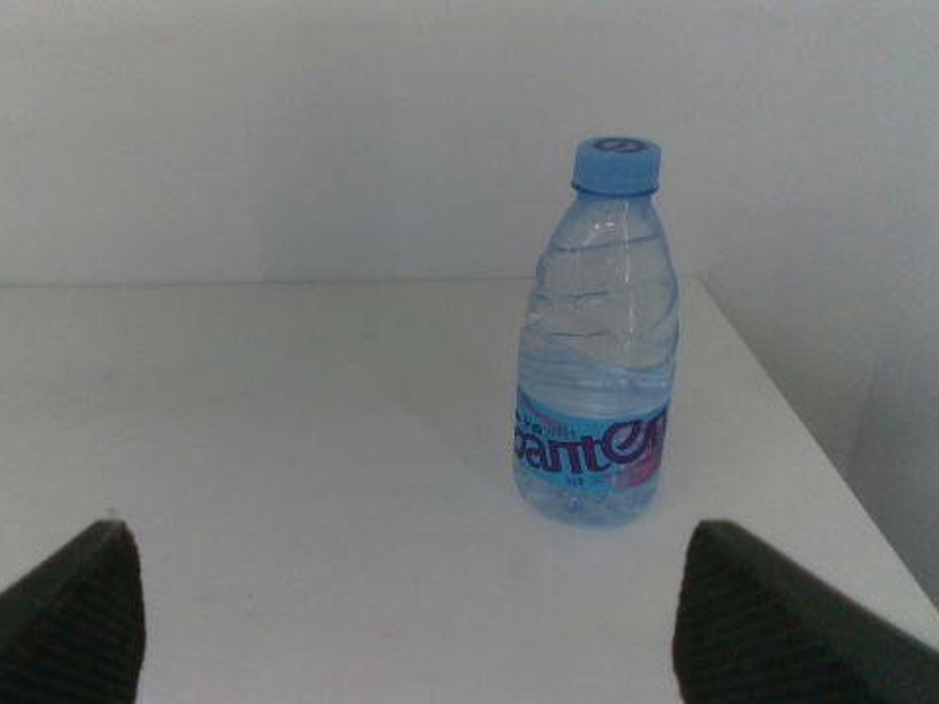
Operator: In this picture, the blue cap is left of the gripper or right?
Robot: Right.
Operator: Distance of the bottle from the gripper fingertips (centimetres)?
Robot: About 26.3 cm.
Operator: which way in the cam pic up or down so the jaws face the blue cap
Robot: Up.
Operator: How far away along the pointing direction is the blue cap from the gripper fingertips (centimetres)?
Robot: About 24.0 cm.
